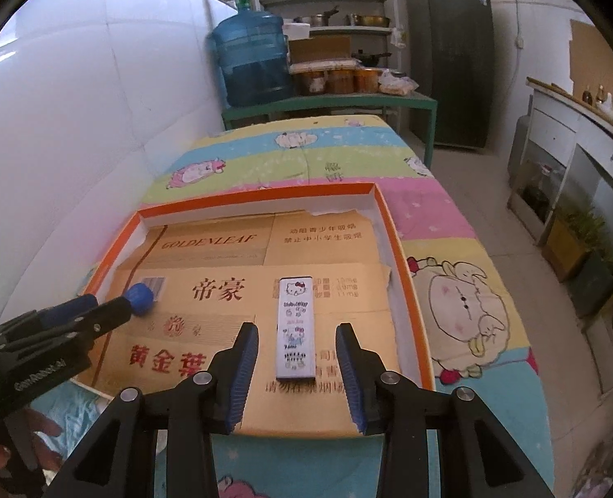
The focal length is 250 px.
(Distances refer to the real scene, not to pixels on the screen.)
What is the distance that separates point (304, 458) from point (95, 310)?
161mm

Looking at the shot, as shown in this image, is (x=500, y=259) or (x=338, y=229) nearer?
(x=338, y=229)

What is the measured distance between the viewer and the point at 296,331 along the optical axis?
16.4 centimetres

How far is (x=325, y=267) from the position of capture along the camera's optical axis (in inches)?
8.47

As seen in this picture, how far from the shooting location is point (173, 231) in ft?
0.937

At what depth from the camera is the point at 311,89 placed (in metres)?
0.832

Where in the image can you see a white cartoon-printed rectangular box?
[295, 328]

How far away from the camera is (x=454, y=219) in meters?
0.257

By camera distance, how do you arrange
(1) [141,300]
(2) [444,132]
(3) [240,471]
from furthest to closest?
1. (2) [444,132]
2. (1) [141,300]
3. (3) [240,471]

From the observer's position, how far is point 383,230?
22.8cm

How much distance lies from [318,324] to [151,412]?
0.135 meters

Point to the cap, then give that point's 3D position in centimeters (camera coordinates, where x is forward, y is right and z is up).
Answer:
(140, 298), at (19.1, -15.0, -4.3)

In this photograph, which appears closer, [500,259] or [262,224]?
[262,224]

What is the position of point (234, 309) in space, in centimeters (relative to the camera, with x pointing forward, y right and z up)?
(19.2, -5.7, -4.8)

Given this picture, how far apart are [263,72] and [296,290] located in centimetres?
92.1

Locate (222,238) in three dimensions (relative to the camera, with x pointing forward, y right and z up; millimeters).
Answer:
(263, -90, 12)

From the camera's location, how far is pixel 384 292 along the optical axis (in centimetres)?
19.3

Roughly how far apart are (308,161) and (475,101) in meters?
1.949

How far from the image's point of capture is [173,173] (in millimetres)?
450
